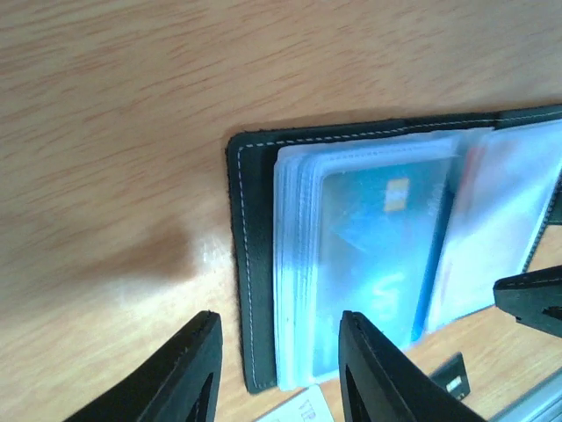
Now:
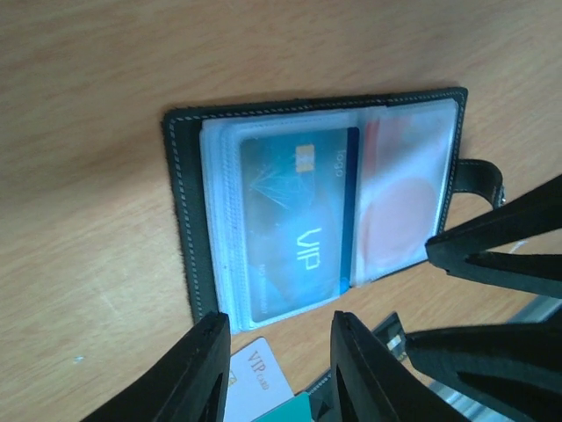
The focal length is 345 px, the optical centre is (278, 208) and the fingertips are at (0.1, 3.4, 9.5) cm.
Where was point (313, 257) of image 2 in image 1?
[388, 305]
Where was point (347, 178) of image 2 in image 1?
[438, 218]
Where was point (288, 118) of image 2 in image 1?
[382, 145]
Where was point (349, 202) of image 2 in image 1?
[435, 245]
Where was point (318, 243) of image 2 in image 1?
[395, 291]
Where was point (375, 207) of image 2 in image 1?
[461, 247]
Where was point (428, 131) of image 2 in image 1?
[536, 159]
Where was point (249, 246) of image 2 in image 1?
[318, 296]
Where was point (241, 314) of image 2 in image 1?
[299, 369]
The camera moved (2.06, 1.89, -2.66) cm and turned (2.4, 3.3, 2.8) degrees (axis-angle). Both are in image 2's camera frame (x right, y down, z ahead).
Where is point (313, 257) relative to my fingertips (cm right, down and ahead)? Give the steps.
In image 1: (388, 305)
Lens distortion: small
Corrected for the turn = (388, 305) rotated by (-2.4, -3.3, -2.8) degrees = (373, 314)
Shift in x = 373 - 313 = 60 px
Pixels from centre = 373 - 278 = 95 px
Depth = (focal length * move right - pixels from centre * move ahead) / shift = (345 * 2.06 - 95 * (-2.66)) / 60 = (710.7 - (-252.7)) / 60 = 963.4 / 60 = 16.1 cm
Right of the camera = (x - centre x) * depth / focal length = (313 - 278) * 16.1 / 345 = 1.6 cm
Down from the camera = (y - centre y) * depth / focal length = (257 - 208) * 16.1 / 345 = 2.3 cm
From the fingertips = (right, down, depth) - fingertips = (1.6, 2.3, 16.1) - (0.1, 3.4, 9.5) = (1.5, -1.1, 6.6) cm
Between the fingers? no
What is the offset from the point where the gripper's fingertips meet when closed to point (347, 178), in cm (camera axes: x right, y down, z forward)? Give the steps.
In image 1: (438, 218)
Lens distortion: small
Corrected for the turn = (438, 218) rotated by (-2.4, -3.3, -2.8) degrees = (415, 225)
Shift in x = 415 - 347 = 68 px
Pixels from centre = 415 - 278 = 137 px
Depth = (focal length * move right - pixels from centre * move ahead) / shift = (345 * 2.06 - 137 * (-2.66)) / 68 = (710.7 - (-364.42)) / 68 = 1075.12 / 68 = 15.8 cm
Right of the camera = (x - centre x) * depth / focal length = (347 - 278) * 15.8 / 345 = 3.2 cm
Down from the camera = (y - centre y) * depth / focal length = (178 - 208) * 15.8 / 345 = -1.4 cm
From the fingertips = (right, down, depth) - fingertips = (3.2, -1.4, 15.8) - (0.1, 3.4, 9.5) = (3.1, -4.8, 6.3) cm
Between the fingers? no
